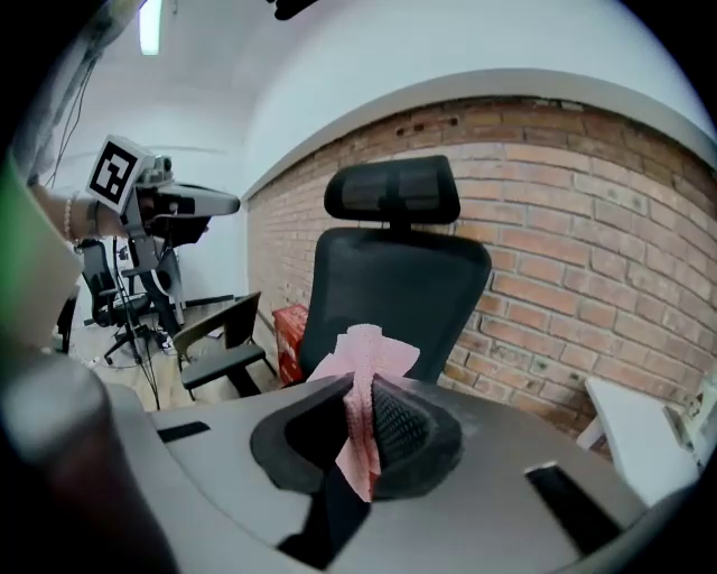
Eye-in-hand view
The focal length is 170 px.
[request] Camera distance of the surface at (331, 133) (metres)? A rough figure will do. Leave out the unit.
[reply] 0.68
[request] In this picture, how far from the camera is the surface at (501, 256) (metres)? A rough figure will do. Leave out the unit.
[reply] 0.39
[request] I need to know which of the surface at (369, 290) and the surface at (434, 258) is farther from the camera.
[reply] surface at (369, 290)
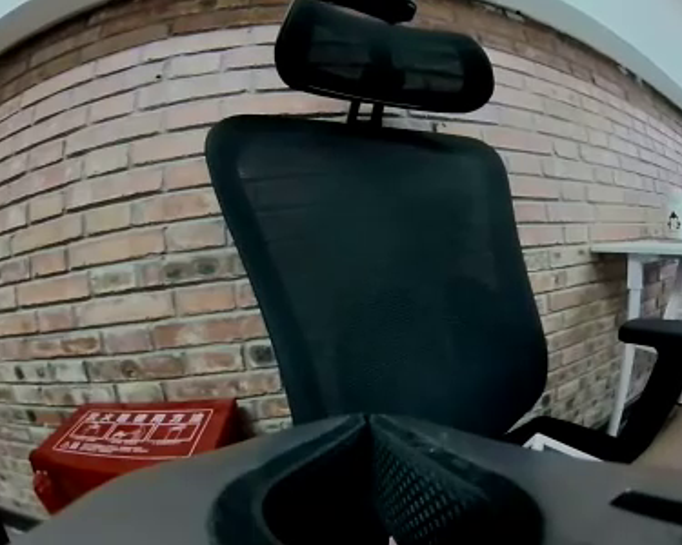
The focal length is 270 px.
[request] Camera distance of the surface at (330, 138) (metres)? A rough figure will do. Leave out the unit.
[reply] 0.38
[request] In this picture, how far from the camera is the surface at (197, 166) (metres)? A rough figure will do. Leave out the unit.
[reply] 0.50
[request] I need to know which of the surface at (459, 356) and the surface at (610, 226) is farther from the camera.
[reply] surface at (610, 226)
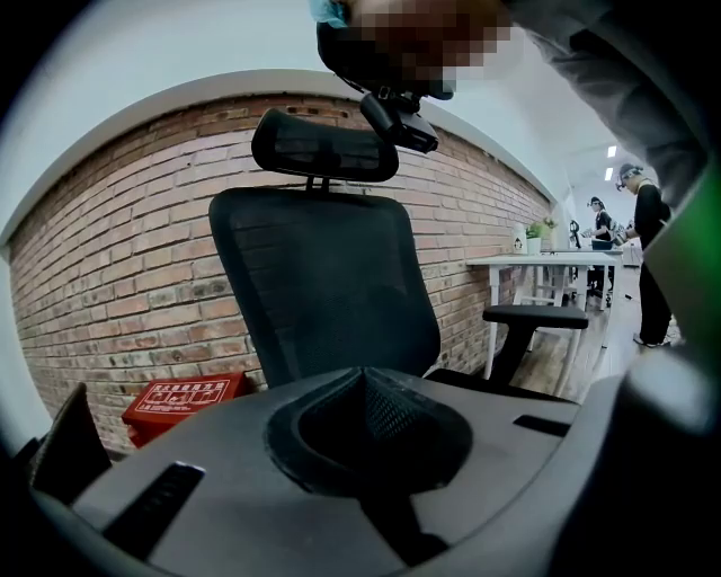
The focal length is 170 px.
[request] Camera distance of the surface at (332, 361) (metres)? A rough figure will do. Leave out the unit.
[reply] 0.32
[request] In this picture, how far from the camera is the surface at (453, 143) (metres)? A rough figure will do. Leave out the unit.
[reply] 0.74
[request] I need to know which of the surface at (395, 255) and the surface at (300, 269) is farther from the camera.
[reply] surface at (395, 255)
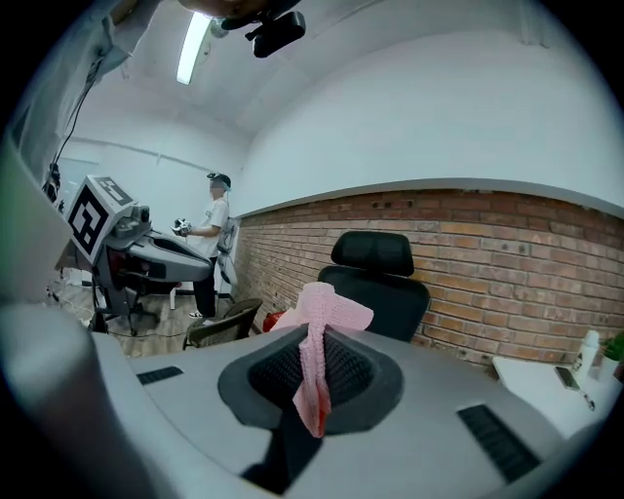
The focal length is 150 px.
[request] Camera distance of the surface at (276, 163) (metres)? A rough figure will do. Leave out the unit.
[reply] 1.68
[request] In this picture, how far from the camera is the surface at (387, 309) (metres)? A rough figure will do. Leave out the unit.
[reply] 0.62
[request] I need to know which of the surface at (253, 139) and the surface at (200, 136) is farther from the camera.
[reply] surface at (253, 139)
